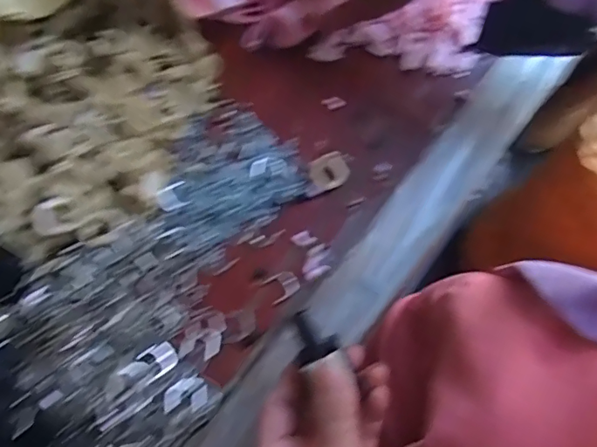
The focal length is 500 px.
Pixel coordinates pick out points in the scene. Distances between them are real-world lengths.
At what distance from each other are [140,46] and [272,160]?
139 mm

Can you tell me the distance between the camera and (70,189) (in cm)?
33.8

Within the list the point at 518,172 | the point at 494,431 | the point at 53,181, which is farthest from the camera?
the point at 518,172

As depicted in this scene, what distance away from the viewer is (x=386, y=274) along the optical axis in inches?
12.78

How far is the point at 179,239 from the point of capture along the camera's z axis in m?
0.36

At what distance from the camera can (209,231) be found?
0.36 metres

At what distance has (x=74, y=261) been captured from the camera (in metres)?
0.33

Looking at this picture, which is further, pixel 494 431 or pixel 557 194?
pixel 557 194

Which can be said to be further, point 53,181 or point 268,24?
point 268,24

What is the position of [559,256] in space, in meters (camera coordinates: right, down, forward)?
(0.347, 0.044, 0.672)

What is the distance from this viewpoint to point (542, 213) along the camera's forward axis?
0.69 m

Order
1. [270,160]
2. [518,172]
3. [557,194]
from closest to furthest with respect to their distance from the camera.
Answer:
1. [270,160]
2. [557,194]
3. [518,172]

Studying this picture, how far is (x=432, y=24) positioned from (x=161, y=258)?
0.29 meters

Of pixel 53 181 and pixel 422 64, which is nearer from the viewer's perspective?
pixel 53 181

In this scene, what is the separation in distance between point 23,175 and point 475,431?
0.34 m

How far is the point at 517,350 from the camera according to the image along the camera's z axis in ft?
1.06

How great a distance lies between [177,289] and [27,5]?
0.724 ft

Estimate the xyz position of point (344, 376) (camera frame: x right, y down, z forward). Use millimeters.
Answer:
(23, 76, 250)

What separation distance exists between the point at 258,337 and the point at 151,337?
69 millimetres

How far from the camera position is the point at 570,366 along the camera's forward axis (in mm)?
293

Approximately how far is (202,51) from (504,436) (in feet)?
1.16

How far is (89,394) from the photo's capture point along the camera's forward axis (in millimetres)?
300

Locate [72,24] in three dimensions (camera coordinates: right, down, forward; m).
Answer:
(-0.176, -0.155, 0.393)
